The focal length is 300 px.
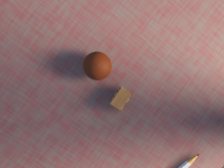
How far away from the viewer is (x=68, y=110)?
456 millimetres

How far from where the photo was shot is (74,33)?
457 millimetres

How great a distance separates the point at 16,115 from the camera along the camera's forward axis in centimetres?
45.4

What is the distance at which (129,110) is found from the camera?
459mm
